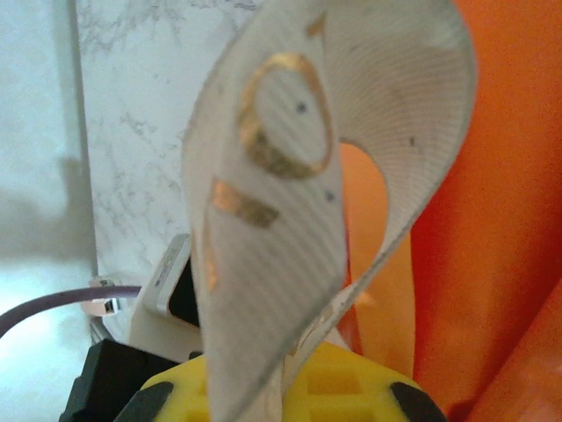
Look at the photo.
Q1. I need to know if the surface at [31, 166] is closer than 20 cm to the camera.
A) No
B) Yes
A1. A

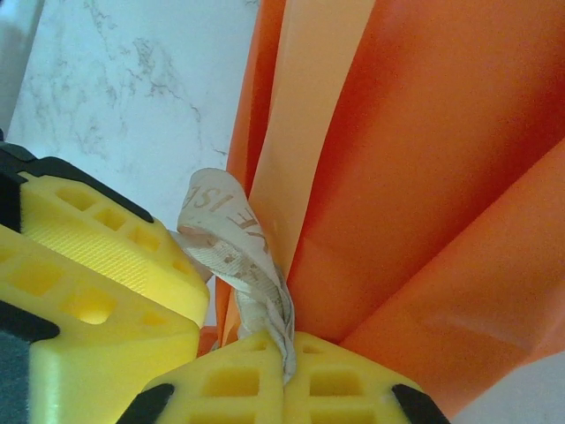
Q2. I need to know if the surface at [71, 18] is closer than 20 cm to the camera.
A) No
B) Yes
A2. A

